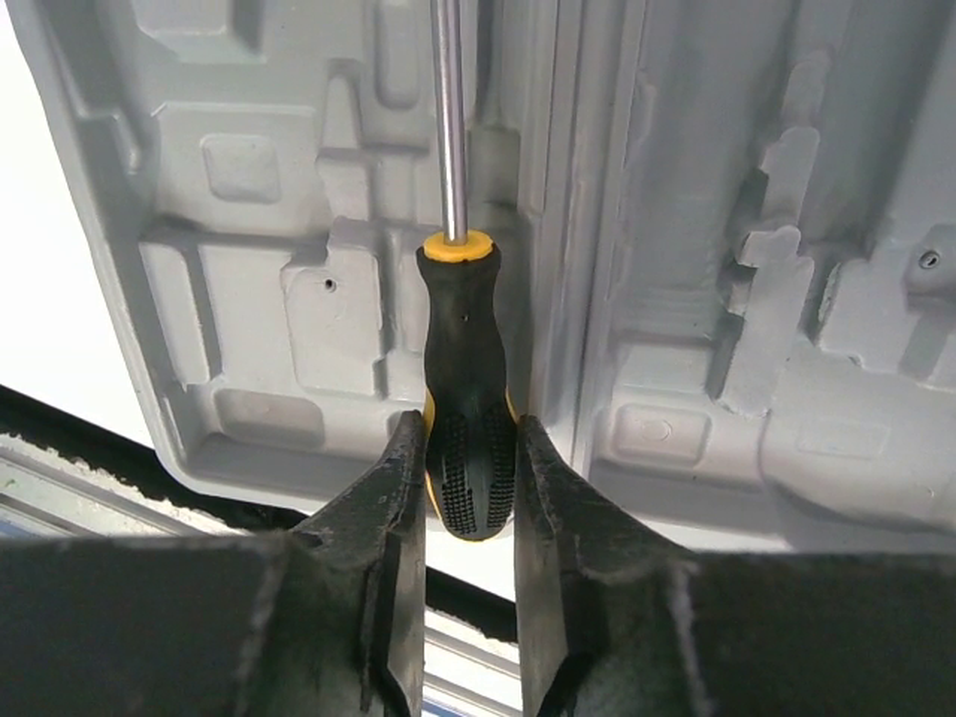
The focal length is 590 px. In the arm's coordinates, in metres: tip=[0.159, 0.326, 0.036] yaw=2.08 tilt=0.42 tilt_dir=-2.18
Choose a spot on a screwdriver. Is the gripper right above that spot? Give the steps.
Screwdriver: at (469, 414)
Spot straight below the gripper: (475, 424)
Error right in the picture ≈ 0.001 m
Error up in the picture ≈ 0.013 m
Picture right, in the arm's axes = (cos(yaw), sin(yaw)) = (cos(2.08), sin(2.08)) = (-0.487, 0.873)
Picture up, in the arm's axes = (-sin(yaw), cos(yaw)) = (-0.873, -0.487)
Move = error right × picture right + error up × picture up = 0.001 × (-0.487, 0.873) + 0.013 × (-0.873, -0.487) = (-0.012, -0.005) m
New position = tip + move = (0.159, 0.326) + (-0.012, -0.005) = (0.147, 0.321) m
Length of the move = √((-0.012)² + (-0.005)²) = 0.013 m
Lined up (within 0.02 m)? 0.013 < 0.02, so yes
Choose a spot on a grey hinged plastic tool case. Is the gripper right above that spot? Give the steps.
Grey hinged plastic tool case: at (714, 182)
Spot straight below the gripper: (475, 424)
Error right in the picture ≈ 0.051 m
Error up in the picture ≈ 0.059 m
Picture right, in the arm's axes = (cos(yaw), sin(yaw)) = (cos(2.08), sin(2.08)) = (-0.487, 0.873)
Picture up, in the arm's axes = (-sin(yaw), cos(yaw)) = (-0.873, -0.487)
Move = error right × picture right + error up × picture up = 0.051 × (-0.487, 0.873) + 0.059 × (-0.873, -0.487) = (-0.076, 0.016) m
New position = tip + move = (0.159, 0.326) + (-0.076, 0.016) = (0.083, 0.342) m
Length of the move = √((-0.076)² + 0.016²) = 0.078 m
Lined up (within 0.02 m)? 0.078 ≥ 0.02, so no
